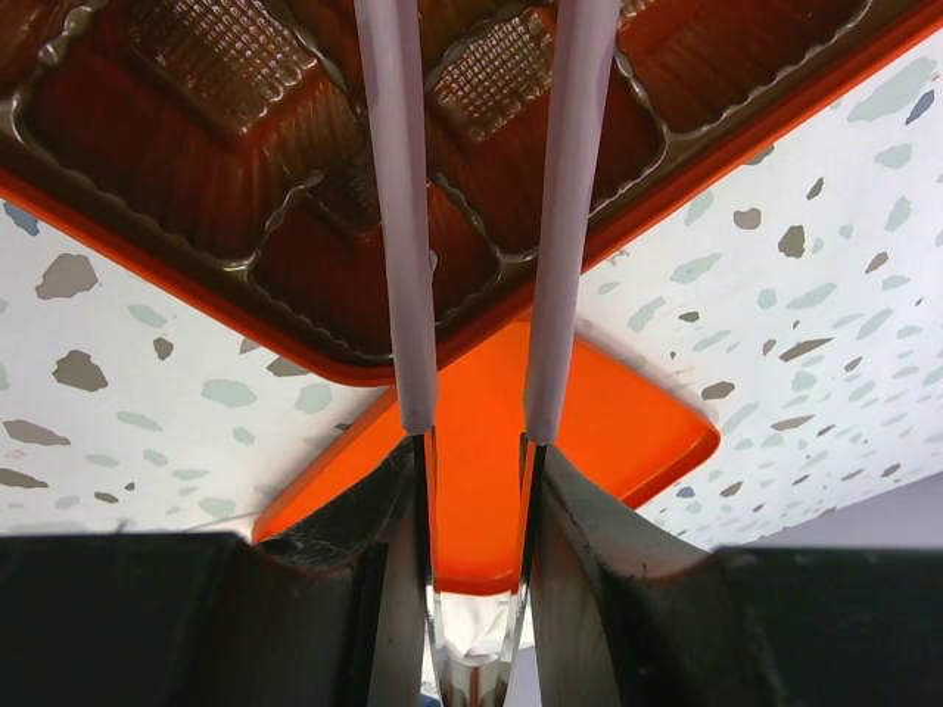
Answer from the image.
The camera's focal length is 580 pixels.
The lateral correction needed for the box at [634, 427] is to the right.
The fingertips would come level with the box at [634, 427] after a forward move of 0.082 m.
